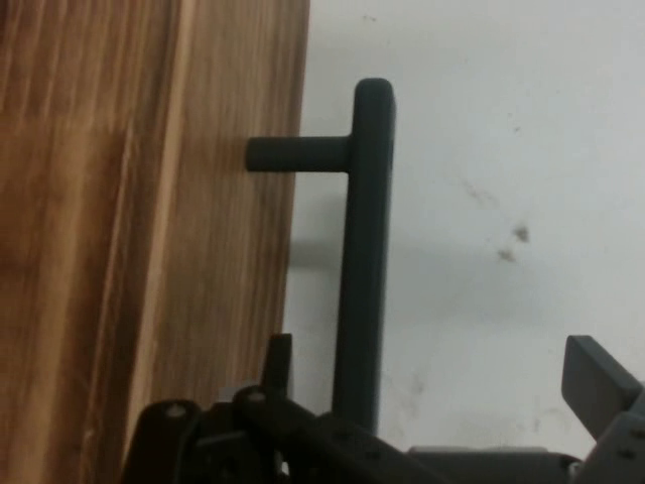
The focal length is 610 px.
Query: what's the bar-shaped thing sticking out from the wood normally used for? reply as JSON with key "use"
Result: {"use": "gripping to pull open or push shut a door or drawer"}
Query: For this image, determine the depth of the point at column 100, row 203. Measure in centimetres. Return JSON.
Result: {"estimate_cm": 16.4}
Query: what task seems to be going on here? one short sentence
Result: The gripper seems to be lining up to grab a handle on a wooden door or drawer.
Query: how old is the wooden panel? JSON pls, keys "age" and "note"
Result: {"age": null, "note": "can't tell the wood's age from a photo"}
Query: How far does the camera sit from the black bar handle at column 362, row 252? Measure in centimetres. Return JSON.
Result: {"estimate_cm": 20.6}
